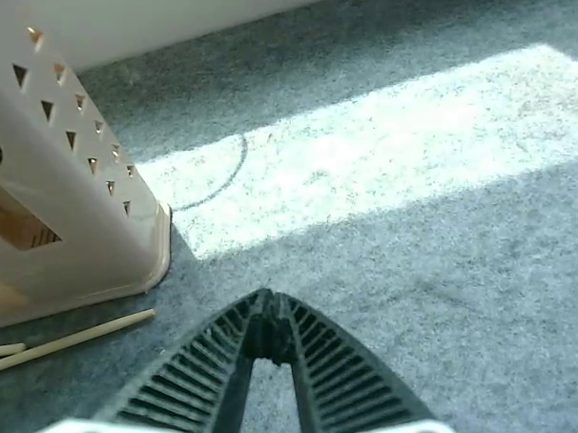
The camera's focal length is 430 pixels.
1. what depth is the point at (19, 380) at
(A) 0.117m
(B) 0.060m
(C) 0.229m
C
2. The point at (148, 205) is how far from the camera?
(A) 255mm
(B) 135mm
A
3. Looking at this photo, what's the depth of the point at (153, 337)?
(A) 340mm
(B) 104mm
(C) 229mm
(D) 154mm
C
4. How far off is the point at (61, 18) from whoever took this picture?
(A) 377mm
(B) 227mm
A
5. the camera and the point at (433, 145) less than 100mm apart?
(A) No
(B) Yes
A
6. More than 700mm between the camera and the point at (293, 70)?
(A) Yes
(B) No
B
